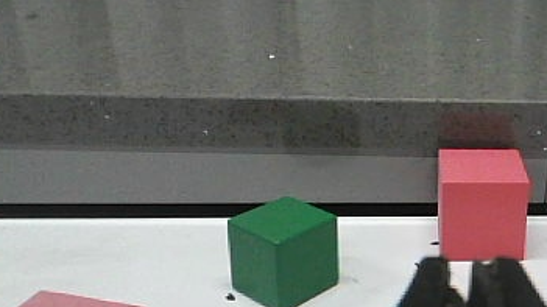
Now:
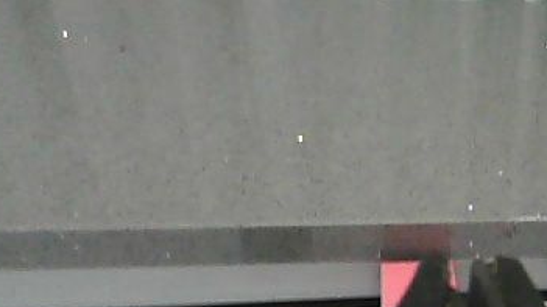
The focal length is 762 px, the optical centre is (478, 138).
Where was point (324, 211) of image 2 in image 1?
[376, 91]
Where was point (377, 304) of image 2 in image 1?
[432, 207]
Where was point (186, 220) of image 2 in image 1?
[226, 92]
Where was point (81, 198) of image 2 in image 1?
[115, 76]
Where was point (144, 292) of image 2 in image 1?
[177, 179]
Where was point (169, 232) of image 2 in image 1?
[207, 104]
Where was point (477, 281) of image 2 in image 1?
on the gripper
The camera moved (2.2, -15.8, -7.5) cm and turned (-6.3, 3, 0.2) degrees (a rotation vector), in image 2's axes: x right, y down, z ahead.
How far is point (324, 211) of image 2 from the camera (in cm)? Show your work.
Same point in image 1: (376, 91)
Lens distortion: small
With the camera's turn undone = (376, 91) rotated by (6.3, -3, -0.2) degrees = (333, 6)
Parallax in y = 6 - 211 = -205 px
Pixels from centre = 6 - 138 = -132 px
Depth = (focal length * move down - pixels from centre * move ahead) / parallax = (762 * (-15.8) - (-132) * (-7.5)) / (-205) = (-12039.6 - 990) / (-205) = -13029.6 / (-205) = 63.6 cm
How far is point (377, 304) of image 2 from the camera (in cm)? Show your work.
Same point in image 1: (432, 207)
Lens distortion: small
With the camera's turn undone = (432, 207) rotated by (6.3, -3, -0.2) degrees = (392, 123)
Parallax in y = 123 - 304 = -181 px
Pixels from centre = 123 - 138 = -15 px
Depth = (focal length * move down - pixels from centre * move ahead) / parallax = (762 * (-15.8) - (-15) * (-7.5)) / (-181) = (-12039.6 - 112.5) / (-181) = -12152.1 / (-181) = 67.1 cm
